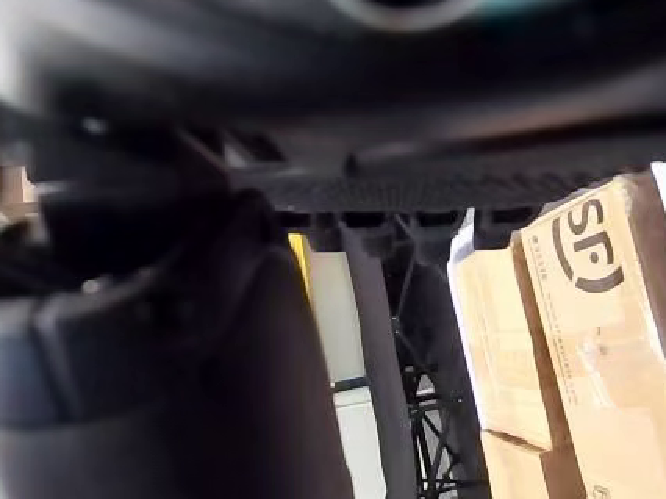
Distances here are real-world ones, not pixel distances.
Straight-line distance, point (604, 252) to point (527, 326): 10.9 centimeters.
In camera coordinates, point (535, 313) has a depth of 40.4 centimeters.
Point (507, 291) is farther from the camera than point (604, 252) by 10.6 centimeters.
Of point (85, 404) and point (527, 326), the one farther from the camera is point (527, 326).
The image puts point (347, 44) at a depth of 4.8 centimeters.
In the real scene, point (347, 44) and point (507, 291) are separated by 41.1 centimeters, point to point.
The camera is separated from point (286, 33) by 4.8 centimeters.
